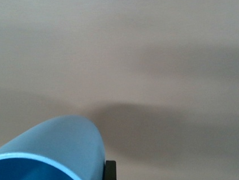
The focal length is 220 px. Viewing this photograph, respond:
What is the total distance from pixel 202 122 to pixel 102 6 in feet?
0.540

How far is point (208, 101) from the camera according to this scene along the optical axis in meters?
0.236

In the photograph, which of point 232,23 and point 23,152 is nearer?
point 23,152

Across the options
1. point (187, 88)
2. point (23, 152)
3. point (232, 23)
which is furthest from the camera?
point (187, 88)

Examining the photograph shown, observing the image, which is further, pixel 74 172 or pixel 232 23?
pixel 232 23

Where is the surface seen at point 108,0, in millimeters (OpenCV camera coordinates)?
(-11, -88, 217)

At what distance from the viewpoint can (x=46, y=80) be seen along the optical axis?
0.251 meters

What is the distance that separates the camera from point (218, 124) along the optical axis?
243 mm

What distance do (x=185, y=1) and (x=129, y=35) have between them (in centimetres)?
6.2

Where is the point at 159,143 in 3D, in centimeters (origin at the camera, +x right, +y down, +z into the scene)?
(4.7, 6.3, 25.8)

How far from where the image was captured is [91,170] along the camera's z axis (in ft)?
0.404

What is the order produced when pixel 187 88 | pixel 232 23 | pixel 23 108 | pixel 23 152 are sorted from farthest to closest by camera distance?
pixel 23 108 → pixel 187 88 → pixel 232 23 → pixel 23 152

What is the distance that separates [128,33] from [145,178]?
18.1cm

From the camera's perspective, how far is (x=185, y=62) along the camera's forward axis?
8.92 inches

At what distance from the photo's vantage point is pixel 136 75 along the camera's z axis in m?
0.237

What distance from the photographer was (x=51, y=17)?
0.229m

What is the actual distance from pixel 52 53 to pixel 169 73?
129mm

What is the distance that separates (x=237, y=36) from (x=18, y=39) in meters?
0.228

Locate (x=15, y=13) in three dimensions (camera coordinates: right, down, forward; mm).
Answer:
(-110, -81, 232)

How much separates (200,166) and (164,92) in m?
0.105

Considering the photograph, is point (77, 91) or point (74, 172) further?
point (77, 91)

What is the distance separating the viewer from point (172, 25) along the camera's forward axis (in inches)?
8.54

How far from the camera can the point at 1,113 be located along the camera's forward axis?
272mm
